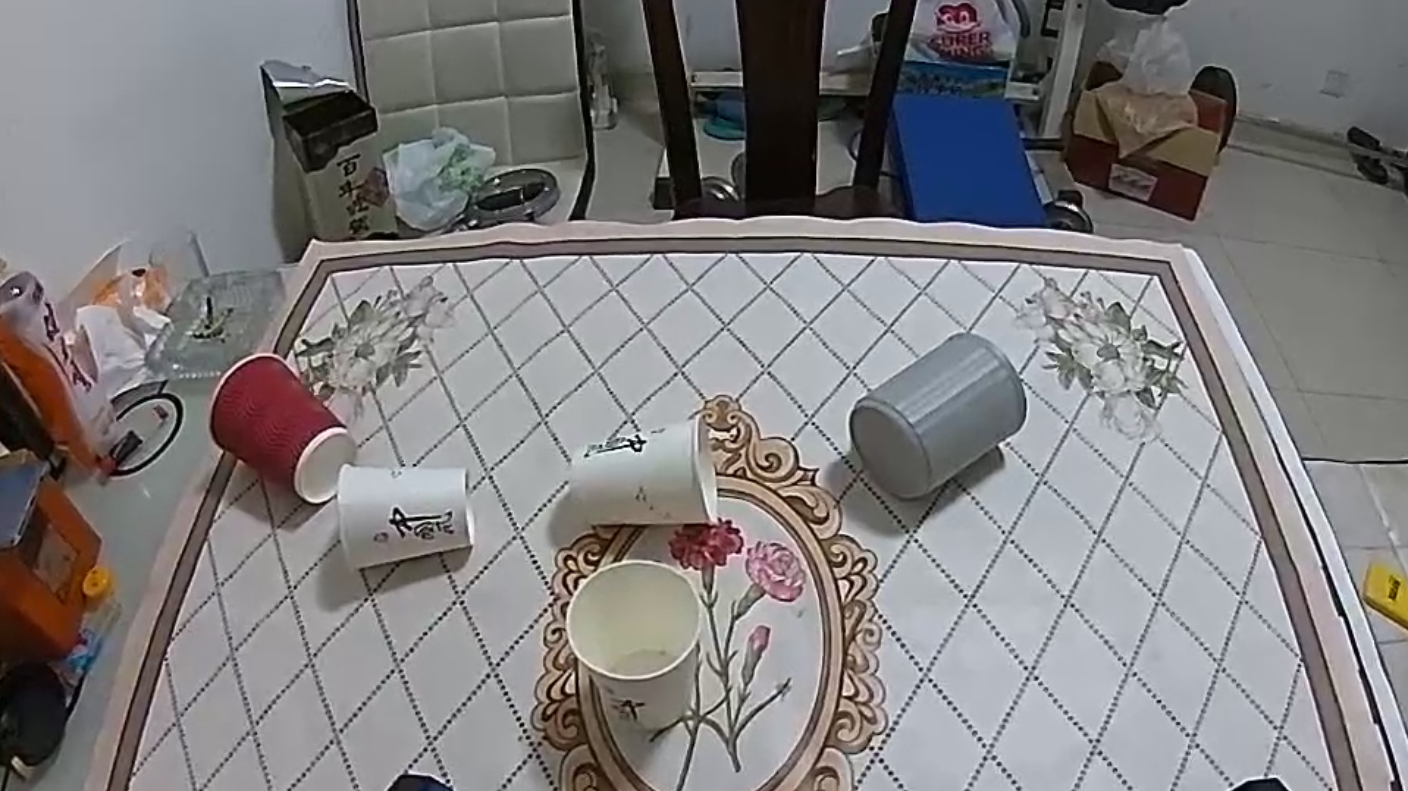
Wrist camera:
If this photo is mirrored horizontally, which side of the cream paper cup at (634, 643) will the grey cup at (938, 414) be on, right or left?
Left.
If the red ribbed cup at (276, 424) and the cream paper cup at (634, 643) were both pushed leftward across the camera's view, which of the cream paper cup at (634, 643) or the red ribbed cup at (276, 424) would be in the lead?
The red ribbed cup.
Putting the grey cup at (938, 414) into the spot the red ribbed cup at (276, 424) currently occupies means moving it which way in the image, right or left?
Left.
